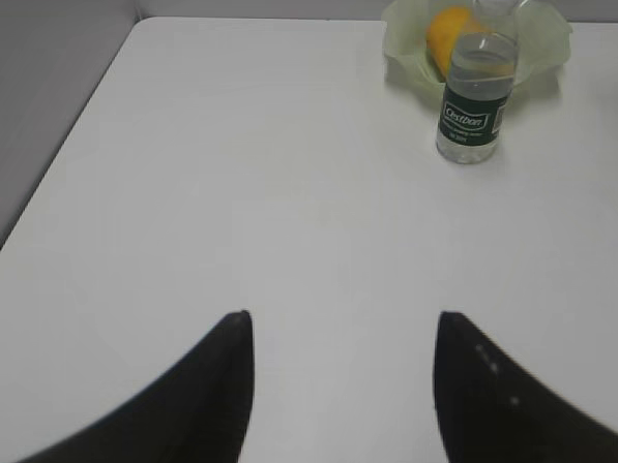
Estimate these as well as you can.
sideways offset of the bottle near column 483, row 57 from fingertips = right 12.2 cm
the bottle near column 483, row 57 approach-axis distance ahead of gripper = 34.0 cm
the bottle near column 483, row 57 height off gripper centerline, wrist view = up 4.0 cm
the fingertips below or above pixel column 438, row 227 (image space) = below
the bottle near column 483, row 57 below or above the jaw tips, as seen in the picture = above
